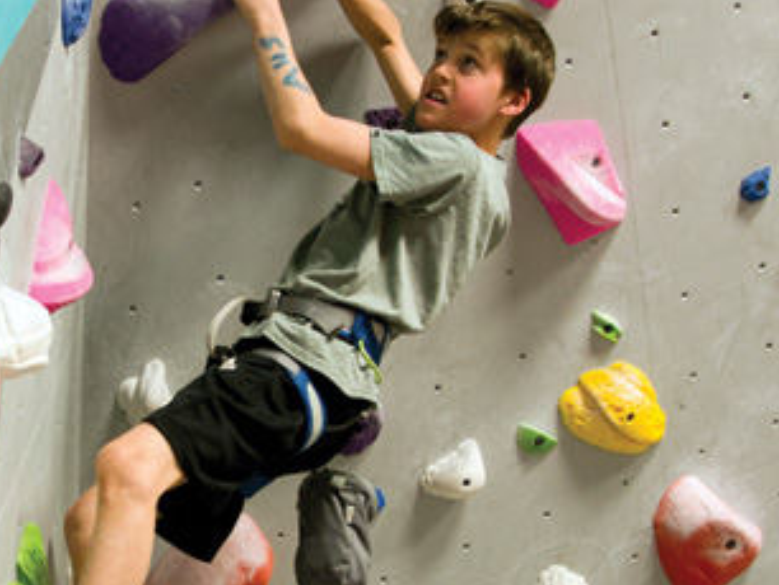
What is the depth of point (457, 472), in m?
2.824
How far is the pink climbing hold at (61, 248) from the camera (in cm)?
231.8
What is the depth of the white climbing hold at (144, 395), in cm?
273.2
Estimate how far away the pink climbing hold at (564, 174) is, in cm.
272.3
